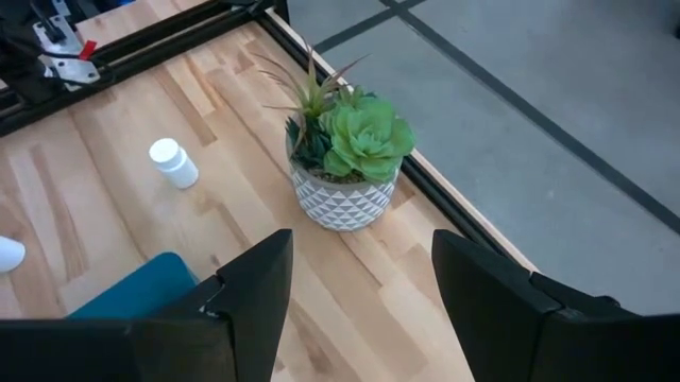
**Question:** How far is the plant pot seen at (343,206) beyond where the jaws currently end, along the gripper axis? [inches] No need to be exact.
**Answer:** About 10 in along the axis.

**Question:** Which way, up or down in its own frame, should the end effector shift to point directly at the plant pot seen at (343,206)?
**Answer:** It's down.

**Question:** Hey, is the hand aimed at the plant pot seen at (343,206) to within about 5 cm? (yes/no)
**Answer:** no

